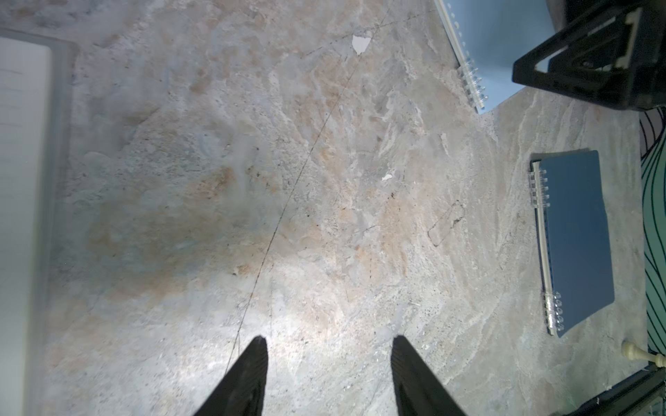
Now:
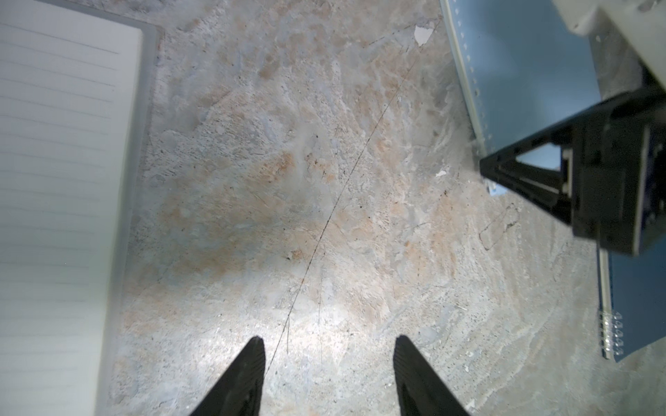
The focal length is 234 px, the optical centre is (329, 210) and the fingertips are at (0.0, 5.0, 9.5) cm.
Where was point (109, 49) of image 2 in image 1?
[11, 69]
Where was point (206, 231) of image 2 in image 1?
[141, 254]
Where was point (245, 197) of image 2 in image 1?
[183, 215]
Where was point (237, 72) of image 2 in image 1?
[166, 88]
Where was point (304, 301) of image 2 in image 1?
[254, 315]
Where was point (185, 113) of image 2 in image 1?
[109, 133]
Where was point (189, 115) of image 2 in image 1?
[114, 135]
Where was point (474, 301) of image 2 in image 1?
[427, 296]
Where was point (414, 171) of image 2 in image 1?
[360, 176]
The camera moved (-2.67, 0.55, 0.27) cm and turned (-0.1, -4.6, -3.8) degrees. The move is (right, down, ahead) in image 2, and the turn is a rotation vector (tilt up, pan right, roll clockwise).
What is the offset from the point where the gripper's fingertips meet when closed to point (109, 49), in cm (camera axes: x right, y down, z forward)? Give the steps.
In image 1: (11, 69)
Lens distortion: small
With the camera's turn undone = (11, 69) rotated by (0.1, 4.6, 3.8) degrees = (68, 64)
Disparity in x = 68 − 109 = -41 px
Pixels from centre = 68 − 329 = -261 px
Depth = (focal length × move right − pixels from centre × move ahead) / disparity = (234 × (-2.67) − (-261) × 0.27) / (-41) = (-624.78 − (-70.47)) / (-41) = -554.31 / (-41) = 13.5 cm
Right of the camera ≈ -12.8 cm
Down from the camera ≈ -8.8 cm
From the fingertips = (right, down, depth) − fingertips = (-12.8, -8.8, 13.5) − (0.0, 5.0, 9.5) = (-12.8, -13.8, 4.0) cm
Between the fingers? no
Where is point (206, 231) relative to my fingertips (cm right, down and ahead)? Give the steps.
In image 1: (141, 254)
Lens distortion: small
With the camera's turn undone = (141, 254) rotated by (0.1, 4.6, 3.8) degrees = (168, 240)
Disparity in x = 168 − 206 = -38 px
Pixels from centre = 168 − 329 = -161 px
Depth = (focal length × move right − pixels from centre × move ahead) / disparity = (234 × (-2.67) − (-161) × 0.27) / (-38) = (-624.78 − (-43.47)) / (-38) = -581.31 / (-38) = 15.3 cm
Right of the camera ≈ -8.0 cm
Down from the camera ≈ 1.2 cm
From the fingertips = (right, down, depth) − fingertips = (-8.0, 1.2, 15.3) − (0.0, 5.0, 9.5) = (-8.0, -3.8, 5.8) cm
Between the fingers? no
